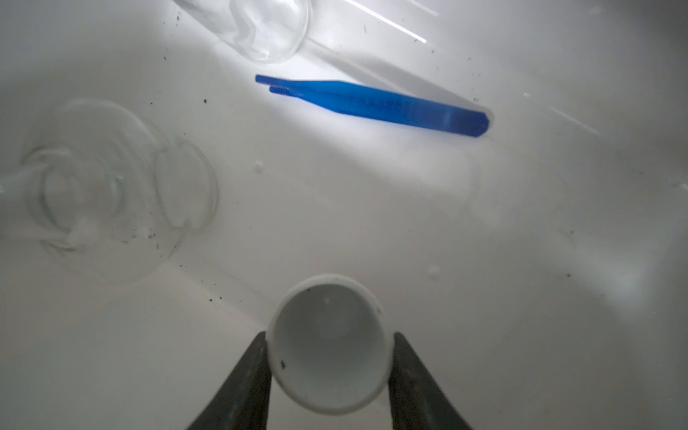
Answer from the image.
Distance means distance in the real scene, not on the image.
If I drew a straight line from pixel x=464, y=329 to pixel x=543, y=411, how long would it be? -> 6.1cm
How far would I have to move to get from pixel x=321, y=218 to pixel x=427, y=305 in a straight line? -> 7.6cm
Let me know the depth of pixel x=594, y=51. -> 9.7cm
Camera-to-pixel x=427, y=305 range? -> 13.6cm
